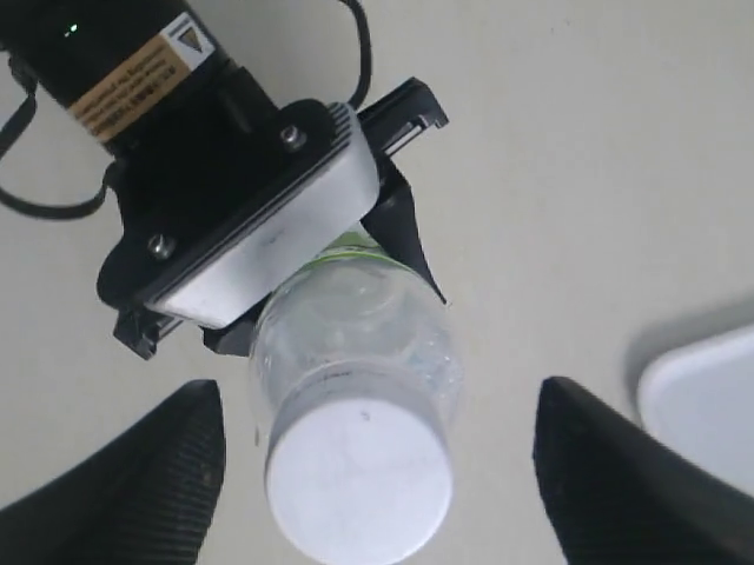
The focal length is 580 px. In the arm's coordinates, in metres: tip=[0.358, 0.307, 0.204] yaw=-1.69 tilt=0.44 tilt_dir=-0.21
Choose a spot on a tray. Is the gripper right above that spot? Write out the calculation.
Tray: pixel (707, 390)
Where the gripper would land: (382, 423)
Error right in the image ≈ 0.223 m
Error up in the image ≈ -0.022 m, ignoring height (the point only appears above the landing spot because of the viewpoint)
Image right, in the arm's axes = (cos(yaw), sin(yaw)) = (cos(-1.69), sin(-1.69)) = (-0.119, -0.993)
Image up, in the arm's axes = (-sin(yaw), cos(yaw)) = (0.993, -0.119)
Move = error right * image right + error up * image up = 0.223 * (-0.119, -0.993) + (-0.022) * (0.993, -0.119) = (-0.048, -0.219) m
New position = tip + move = (0.358, 0.307) + (-0.048, -0.219) = (0.310, 0.088) m
Distance to move = sqrt((-0.048)^2 + (-0.219)^2) = 0.224 m
Lined up (within 0.02 m)? 0.224 >= 0.02, so no
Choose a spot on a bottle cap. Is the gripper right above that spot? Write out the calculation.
Bottle cap: pixel (359, 477)
Where the gripper would land: (382, 423)
Error right in the image ≈ -0.005 m
Error up in the image ≈ -0.010 m
Image right, in the arm's axes = (cos(yaw), sin(yaw)) = (cos(-1.69), sin(-1.69)) = (-0.119, -0.993)
Image up, in the arm's axes = (-sin(yaw), cos(yaw)) = (0.993, -0.119)
Move = error right * image right + error up * image up = -0.005 * (-0.119, -0.993) + (-0.010) * (0.993, -0.119) = (-0.009, 0.006) m
New position = tip + move = (0.358, 0.307) + (-0.009, 0.006) = (0.349, 0.313) m
Distance to move = sqrt((-0.009)^2 + 0.006^2) = 0.011 m
Lined up (within 0.02 m)? 0.011 < 0.02, so yes
